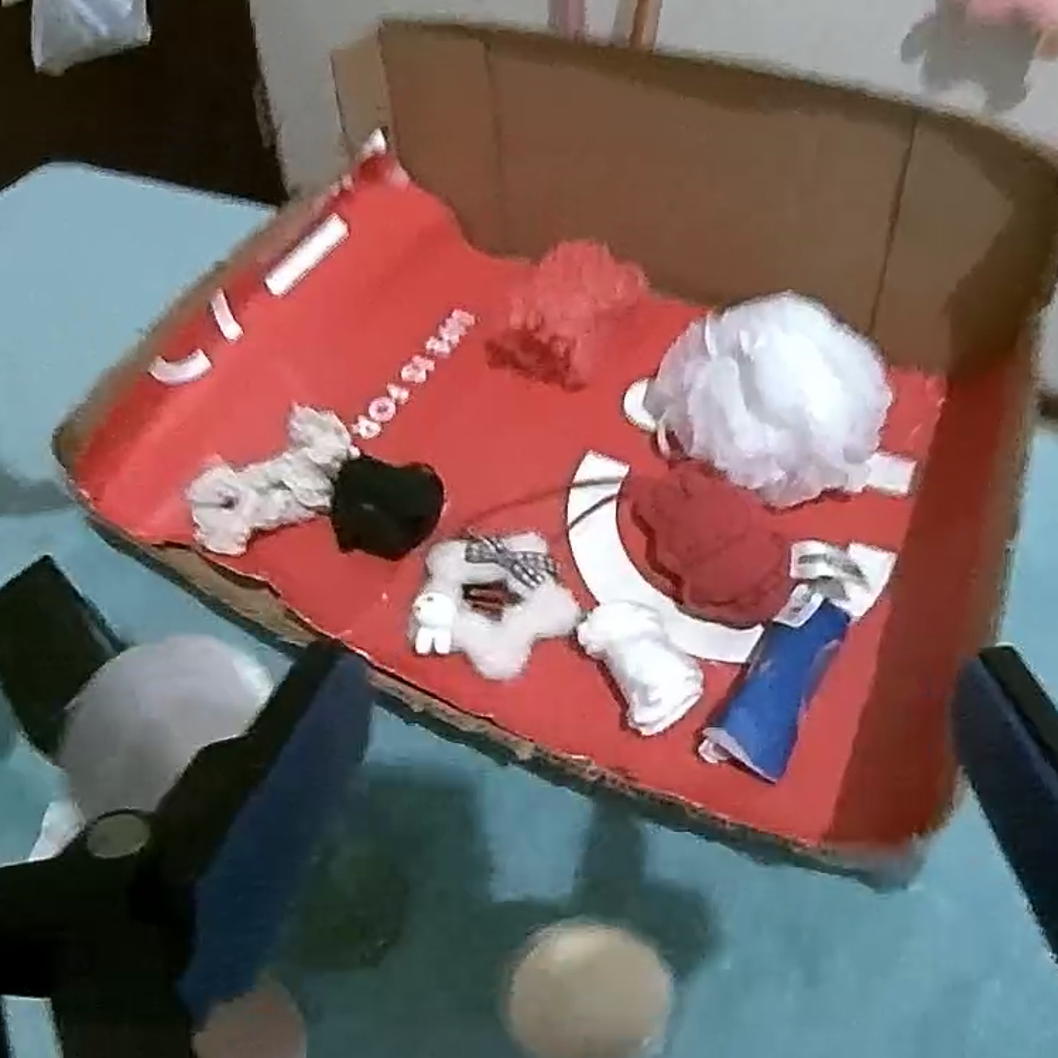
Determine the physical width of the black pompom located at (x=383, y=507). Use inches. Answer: About 1.6 inches across.
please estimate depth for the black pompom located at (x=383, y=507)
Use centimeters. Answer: Maybe 31.8 centimeters.
